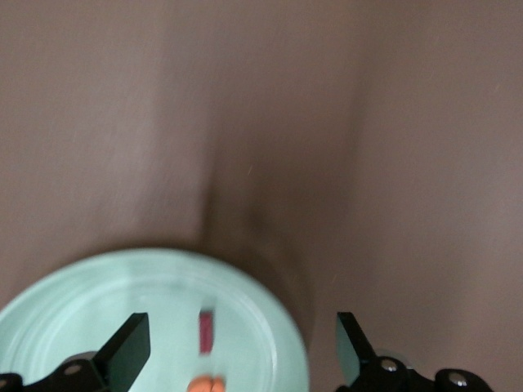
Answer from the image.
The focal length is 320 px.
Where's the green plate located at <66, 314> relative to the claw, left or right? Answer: left
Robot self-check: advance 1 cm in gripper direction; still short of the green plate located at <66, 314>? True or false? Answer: true
